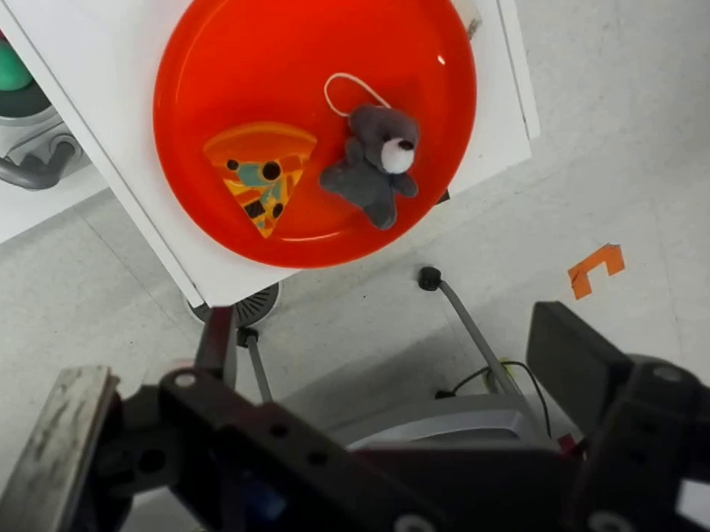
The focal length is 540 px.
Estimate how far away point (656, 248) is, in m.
1.414
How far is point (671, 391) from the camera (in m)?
0.109
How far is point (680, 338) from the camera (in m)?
1.601
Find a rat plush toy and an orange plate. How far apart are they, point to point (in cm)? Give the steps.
Rat plush toy: at (367, 176), depth ~ 31.1 cm
Orange plate: at (253, 56), depth ~ 30.0 cm
Offset across the image ~ 9.2 cm
Depth offset = 31.1 - 30.0 = 1.1 cm
Total distance = sqrt(offset across the image**2 + depth offset**2) = sqrt(9.2**2 + 1.1**2) = 9.3 cm
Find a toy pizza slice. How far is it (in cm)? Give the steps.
Location: (259, 154)
Edges: (206, 143), (295, 189)
Size in the image = sqrt((295 - 206)**2 + (189 - 143)**2) = 100 px
Real size ~ 5.8 cm
Depth = focal length * real size / size in the image = 540 * 5.8 / 100 = 31.3 cm
